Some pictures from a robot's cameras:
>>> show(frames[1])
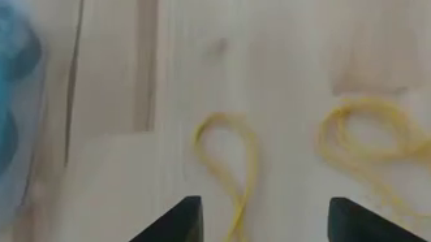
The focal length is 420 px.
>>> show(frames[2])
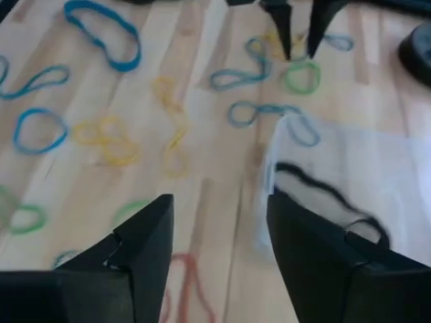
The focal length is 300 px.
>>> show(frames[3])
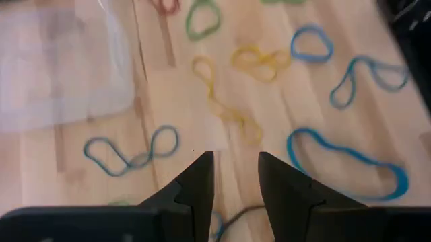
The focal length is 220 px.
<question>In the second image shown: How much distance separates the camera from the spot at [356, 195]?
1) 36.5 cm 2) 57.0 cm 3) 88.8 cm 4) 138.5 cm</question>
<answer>1)</answer>
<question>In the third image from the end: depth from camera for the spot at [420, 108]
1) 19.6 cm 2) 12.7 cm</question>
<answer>1)</answer>
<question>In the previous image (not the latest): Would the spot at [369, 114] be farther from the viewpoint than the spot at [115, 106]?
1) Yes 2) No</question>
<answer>1)</answer>
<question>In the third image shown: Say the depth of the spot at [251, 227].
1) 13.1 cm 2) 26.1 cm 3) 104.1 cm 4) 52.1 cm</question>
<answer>2)</answer>
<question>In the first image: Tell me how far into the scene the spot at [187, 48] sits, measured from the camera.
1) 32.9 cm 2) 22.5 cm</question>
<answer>2)</answer>
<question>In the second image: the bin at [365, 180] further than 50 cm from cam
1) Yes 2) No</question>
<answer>2)</answer>
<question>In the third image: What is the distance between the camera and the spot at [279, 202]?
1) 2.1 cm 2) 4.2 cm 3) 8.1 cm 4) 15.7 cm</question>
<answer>3)</answer>
